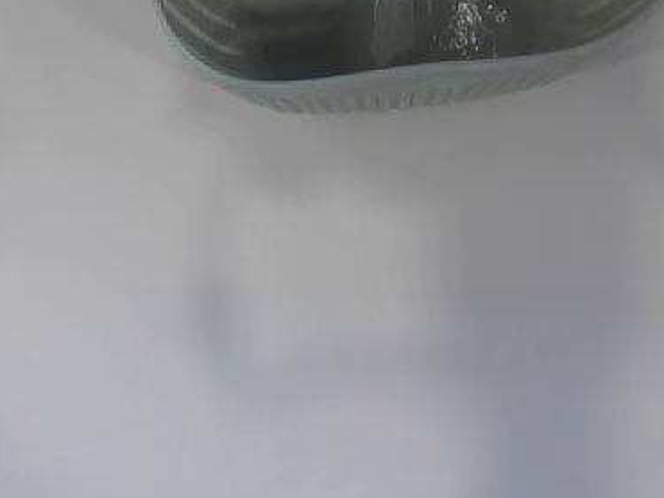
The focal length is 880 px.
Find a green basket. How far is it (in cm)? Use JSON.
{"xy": [419, 51], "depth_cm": 32.7}
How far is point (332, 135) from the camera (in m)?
0.335
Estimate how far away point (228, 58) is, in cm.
31.4
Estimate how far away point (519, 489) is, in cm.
33.2
